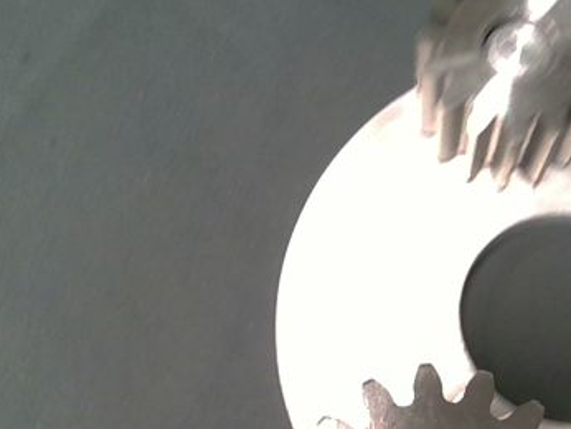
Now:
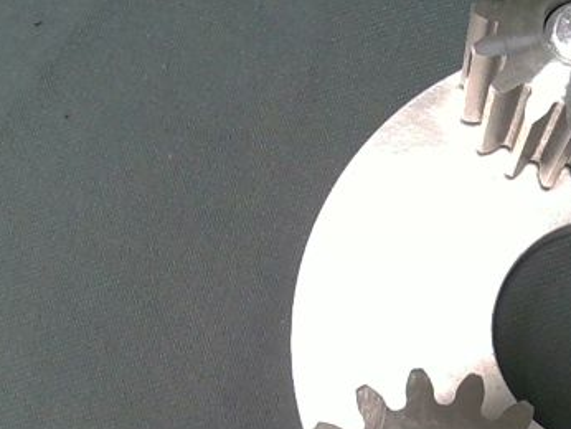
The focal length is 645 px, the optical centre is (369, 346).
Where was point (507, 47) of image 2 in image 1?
[452, 65]
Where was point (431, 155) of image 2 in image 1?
[398, 160]
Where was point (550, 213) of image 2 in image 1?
[506, 211]
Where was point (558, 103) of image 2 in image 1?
[499, 114]
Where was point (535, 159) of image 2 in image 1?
[488, 163]
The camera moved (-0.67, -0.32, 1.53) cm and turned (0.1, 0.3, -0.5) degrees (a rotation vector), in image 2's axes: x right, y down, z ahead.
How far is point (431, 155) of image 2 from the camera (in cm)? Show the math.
Same point in image 1: (398, 160)
Lens distortion: small
With the camera's turn undone = (398, 160) rotated by (-0.1, -0.3, 0.5) degrees = (396, 162)
Shift in x = 396 - 431 = -35 px
Pixels from centre = 396 - 369 = 27 px
Depth = (focal length * move right - pixels from centre * move ahead) / shift = (645 * (-0.67) - 27 * 1.53) / (-35) = (-432.15 - 41.31) / (-35) = -473.46 / (-35) = 13.5 cm
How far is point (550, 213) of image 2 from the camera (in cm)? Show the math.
Same point in image 1: (506, 211)
Lens distortion: small
With the camera's turn undone = (506, 211) rotated by (-0.1, -0.3, 0.5) degrees = (504, 214)
Shift in x = 504 - 550 = -46 px
Pixels from centre = 504 - 369 = 135 px
Depth = (focal length * move right - pixels from centre * move ahead) / shift = (645 * (-0.67) - 135 * 1.53) / (-46) = (-432.15 - 206.55) / (-46) = -638.7 / (-46) = 13.9 cm
